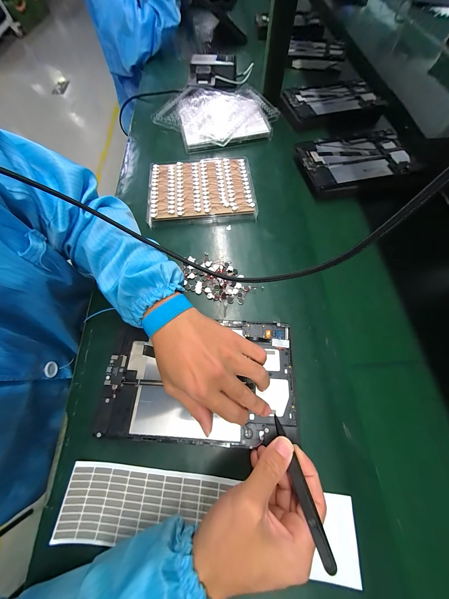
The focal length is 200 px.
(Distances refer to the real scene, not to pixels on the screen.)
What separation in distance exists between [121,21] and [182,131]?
1.833 ft

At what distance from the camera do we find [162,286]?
0.700ft

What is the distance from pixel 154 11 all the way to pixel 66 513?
3.981 ft

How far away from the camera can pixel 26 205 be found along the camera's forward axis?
0.676 ft

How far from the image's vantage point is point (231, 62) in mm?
583

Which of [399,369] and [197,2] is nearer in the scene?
[399,369]

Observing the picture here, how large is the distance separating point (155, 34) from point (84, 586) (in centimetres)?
119.6

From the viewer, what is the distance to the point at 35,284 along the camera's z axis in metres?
0.214

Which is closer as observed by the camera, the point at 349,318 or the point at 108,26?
the point at 349,318

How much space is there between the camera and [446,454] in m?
0.251

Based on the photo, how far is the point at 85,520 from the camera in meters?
0.223

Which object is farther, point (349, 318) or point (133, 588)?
point (349, 318)

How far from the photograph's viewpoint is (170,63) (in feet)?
2.367

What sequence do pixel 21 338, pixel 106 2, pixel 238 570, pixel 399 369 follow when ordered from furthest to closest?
pixel 106 2 > pixel 399 369 > pixel 21 338 > pixel 238 570

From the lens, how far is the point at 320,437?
0.254 m

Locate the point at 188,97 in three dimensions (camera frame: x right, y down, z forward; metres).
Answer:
(-0.094, -0.523, 0.523)

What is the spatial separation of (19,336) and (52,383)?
8.3 centimetres

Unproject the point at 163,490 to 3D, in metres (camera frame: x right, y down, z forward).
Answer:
(-0.071, 0.222, 0.234)

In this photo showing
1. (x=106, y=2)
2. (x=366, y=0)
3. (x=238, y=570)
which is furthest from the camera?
(x=366, y=0)

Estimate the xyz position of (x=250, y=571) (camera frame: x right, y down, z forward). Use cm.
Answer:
(1.9, 19.7, 14.6)

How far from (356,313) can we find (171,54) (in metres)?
1.039

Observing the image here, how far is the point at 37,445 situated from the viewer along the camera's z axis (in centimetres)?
24.5

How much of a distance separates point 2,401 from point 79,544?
175 mm
